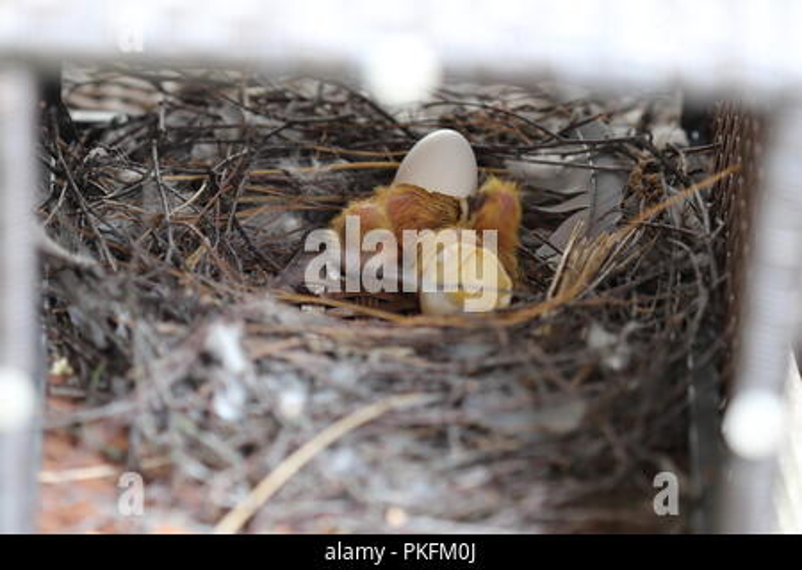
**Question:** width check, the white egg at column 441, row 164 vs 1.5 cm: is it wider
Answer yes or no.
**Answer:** yes

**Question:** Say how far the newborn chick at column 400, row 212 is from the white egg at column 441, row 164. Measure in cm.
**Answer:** 2.6 cm

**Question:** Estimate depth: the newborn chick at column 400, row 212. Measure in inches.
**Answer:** 24.7 in

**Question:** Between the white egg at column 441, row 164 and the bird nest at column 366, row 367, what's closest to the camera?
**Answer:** the bird nest

